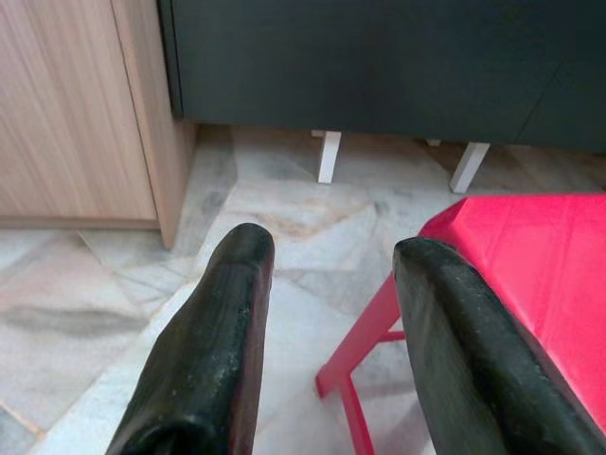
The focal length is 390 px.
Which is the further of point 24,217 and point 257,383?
point 24,217

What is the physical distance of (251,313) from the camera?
2.62 inches

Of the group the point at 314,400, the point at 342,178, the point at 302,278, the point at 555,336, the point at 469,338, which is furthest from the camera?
the point at 342,178

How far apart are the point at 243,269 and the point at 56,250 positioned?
0.891 meters

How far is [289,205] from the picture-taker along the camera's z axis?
3.293 feet

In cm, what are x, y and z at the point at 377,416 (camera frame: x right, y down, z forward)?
(12.9, 32.5, 65.8)

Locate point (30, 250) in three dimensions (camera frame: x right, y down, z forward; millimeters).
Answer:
(-565, 48, 799)

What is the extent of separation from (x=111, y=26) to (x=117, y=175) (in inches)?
10.29

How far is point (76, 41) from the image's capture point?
529 millimetres

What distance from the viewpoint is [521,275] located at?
0.989 ft

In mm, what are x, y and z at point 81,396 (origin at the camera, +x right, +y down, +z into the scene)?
(-356, 273, 621)

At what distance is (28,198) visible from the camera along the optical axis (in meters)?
0.715

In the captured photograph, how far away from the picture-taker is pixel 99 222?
0.781m

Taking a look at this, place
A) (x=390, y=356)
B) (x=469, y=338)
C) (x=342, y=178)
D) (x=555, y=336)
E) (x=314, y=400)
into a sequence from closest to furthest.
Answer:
(x=469, y=338) → (x=555, y=336) → (x=314, y=400) → (x=390, y=356) → (x=342, y=178)

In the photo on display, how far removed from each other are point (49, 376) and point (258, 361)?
2.389 ft

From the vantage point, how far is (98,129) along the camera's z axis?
625 mm

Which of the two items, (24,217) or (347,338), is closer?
(347,338)

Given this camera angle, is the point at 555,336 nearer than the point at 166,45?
Yes

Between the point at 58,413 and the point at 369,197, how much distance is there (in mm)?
825

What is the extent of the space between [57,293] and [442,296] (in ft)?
2.757

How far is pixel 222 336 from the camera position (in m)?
0.060

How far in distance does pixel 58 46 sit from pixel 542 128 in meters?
0.971

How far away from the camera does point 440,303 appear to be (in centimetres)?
7.2
